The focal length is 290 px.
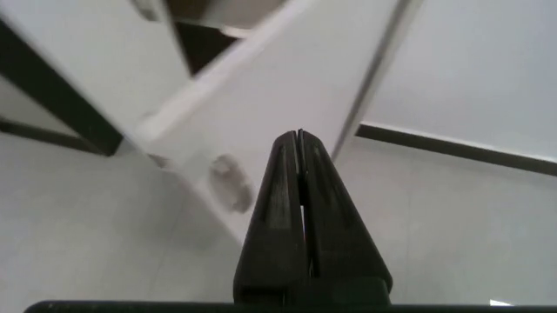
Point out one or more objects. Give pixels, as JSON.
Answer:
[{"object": "door", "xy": [287, 78]}, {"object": "black baseboard", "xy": [452, 145]}]

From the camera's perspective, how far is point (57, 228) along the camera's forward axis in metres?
0.889

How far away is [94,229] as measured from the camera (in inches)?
34.63

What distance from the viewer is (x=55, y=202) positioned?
922mm

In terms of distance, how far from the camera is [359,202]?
86.2 cm

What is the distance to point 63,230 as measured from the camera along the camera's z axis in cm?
88.5

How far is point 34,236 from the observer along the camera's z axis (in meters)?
0.884

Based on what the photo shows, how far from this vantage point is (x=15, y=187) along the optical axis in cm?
95.2

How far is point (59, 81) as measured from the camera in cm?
75.0
